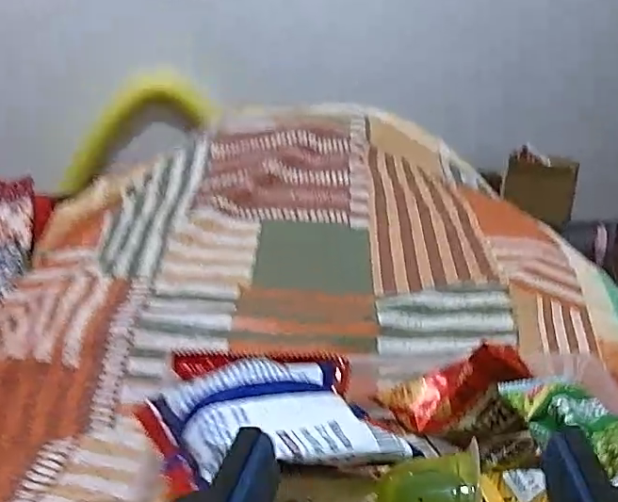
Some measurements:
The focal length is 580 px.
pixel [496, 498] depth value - 9.5 inches.
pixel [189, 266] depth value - 20.6 inches.
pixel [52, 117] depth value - 58.1 inches.
